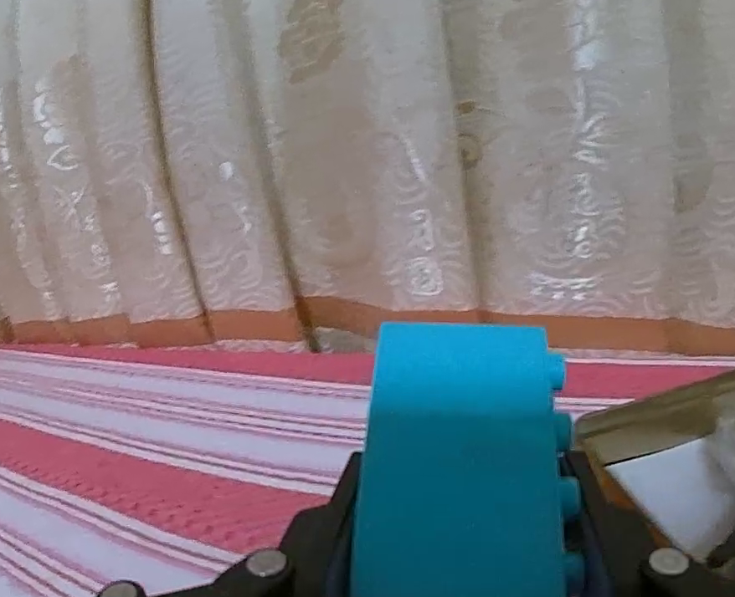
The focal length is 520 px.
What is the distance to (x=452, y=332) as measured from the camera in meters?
0.108

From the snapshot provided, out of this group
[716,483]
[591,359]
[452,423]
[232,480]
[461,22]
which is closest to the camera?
[452,423]

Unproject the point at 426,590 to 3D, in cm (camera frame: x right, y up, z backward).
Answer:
(0.8, -4.8, -7.4)

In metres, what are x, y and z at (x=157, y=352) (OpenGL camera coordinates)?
(-0.205, -0.048, -0.467)

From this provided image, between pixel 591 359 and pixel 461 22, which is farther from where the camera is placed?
pixel 591 359

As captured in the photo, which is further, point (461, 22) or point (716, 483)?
point (461, 22)

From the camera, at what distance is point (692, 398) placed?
23.9cm

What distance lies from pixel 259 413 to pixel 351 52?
26.3cm

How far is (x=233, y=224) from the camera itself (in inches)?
15.78

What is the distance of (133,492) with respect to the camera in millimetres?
277

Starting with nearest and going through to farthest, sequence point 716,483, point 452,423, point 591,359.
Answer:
point 452,423 → point 716,483 → point 591,359

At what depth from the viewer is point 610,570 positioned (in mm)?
64

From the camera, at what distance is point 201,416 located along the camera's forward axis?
357mm

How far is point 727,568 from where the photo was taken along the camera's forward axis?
13.6 centimetres

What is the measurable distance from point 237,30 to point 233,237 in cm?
16.9

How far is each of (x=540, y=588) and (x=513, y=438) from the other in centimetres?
2.9

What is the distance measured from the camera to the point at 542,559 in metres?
0.073

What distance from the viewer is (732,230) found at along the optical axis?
12.70 inches

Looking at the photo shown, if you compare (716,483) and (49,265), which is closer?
(716,483)

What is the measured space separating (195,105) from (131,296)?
0.652 feet

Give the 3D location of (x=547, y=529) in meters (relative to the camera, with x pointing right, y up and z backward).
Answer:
(0.029, -0.039, -0.076)

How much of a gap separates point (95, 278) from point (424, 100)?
0.361 metres

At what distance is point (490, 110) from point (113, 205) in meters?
0.330
